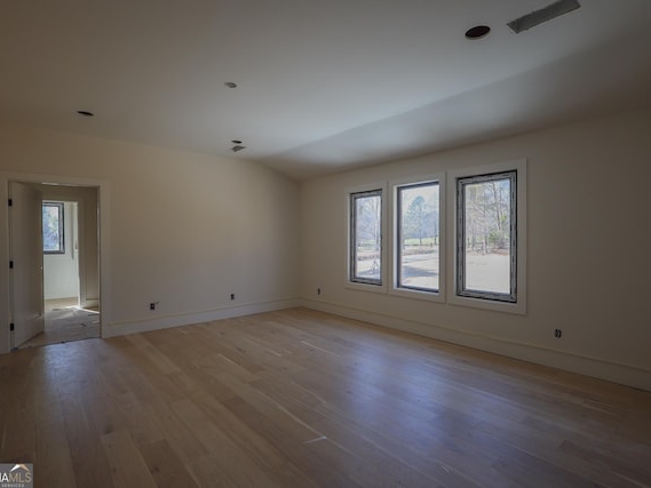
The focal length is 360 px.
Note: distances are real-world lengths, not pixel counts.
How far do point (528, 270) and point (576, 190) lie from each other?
91 cm

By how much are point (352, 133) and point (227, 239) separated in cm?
275

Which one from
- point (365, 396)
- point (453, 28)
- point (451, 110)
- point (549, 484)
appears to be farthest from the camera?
point (451, 110)

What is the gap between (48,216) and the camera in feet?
25.4

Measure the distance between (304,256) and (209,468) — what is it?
4946 mm

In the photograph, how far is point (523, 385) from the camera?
3.20 metres

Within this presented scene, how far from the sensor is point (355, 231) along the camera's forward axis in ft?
19.9

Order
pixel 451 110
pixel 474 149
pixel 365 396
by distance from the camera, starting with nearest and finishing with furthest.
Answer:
pixel 365 396, pixel 451 110, pixel 474 149

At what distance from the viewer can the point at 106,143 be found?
4.83 m

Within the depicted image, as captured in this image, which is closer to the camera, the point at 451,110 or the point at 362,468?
the point at 362,468

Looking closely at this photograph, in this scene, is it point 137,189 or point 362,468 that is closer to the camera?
point 362,468

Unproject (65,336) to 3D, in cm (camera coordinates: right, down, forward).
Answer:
(-350, 125, 487)

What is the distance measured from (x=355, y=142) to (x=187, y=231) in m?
2.87

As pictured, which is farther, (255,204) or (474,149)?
(255,204)

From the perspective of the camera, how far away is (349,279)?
6023 millimetres

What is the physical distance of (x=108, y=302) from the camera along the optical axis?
484cm

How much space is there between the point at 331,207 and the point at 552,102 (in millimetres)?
3685

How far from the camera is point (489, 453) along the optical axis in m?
2.20

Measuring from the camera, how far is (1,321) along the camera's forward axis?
13.5 ft

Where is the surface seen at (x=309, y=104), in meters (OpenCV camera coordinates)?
(-0.16, -1.42, 3.66)

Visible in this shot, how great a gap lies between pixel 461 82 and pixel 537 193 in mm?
1491

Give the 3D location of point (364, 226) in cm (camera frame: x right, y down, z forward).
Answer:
(64, -28, 592)

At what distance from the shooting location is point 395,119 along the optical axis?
404cm
